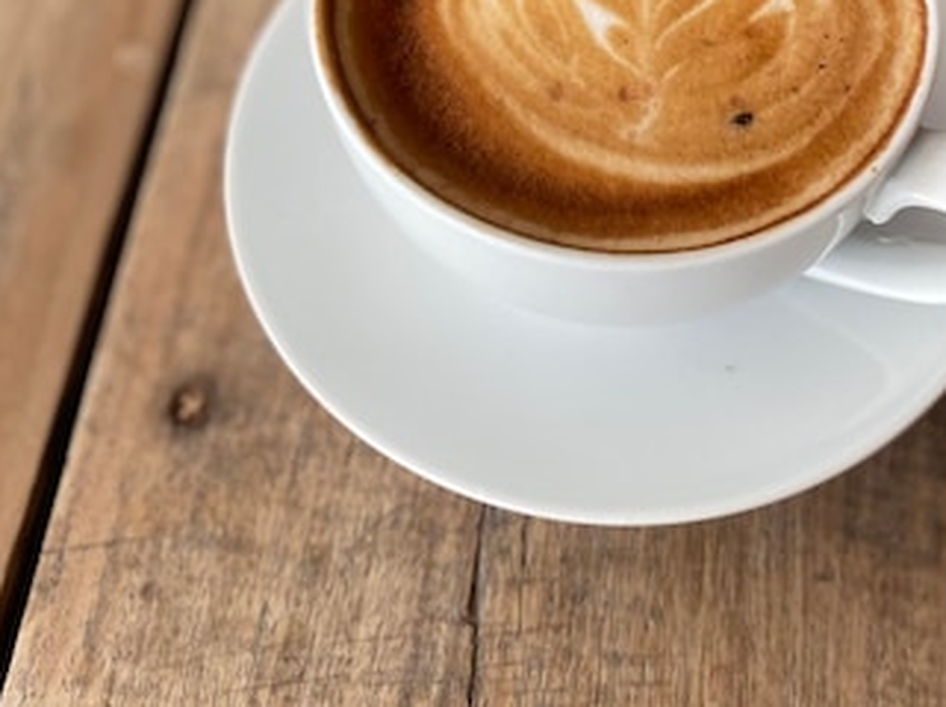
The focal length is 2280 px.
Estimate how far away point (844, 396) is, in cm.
40.2
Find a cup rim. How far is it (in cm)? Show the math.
Location: (564, 248)
Edges: (310, 7), (935, 72)
Span in pixels = √((935 - 310)² + (72 - 7)²) = 628 px
Real span ≈ 10.7 cm
Depth = focal length · real span / span in pixels = 2280 · 10.7 / 628 = 38.8 cm
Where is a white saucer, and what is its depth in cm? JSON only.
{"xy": [576, 378], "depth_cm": 40.4}
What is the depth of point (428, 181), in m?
0.39
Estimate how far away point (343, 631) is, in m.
0.40
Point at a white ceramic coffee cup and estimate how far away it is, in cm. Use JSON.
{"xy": [773, 251], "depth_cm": 38.7}
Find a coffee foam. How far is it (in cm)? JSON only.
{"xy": [626, 13], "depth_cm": 41.7}
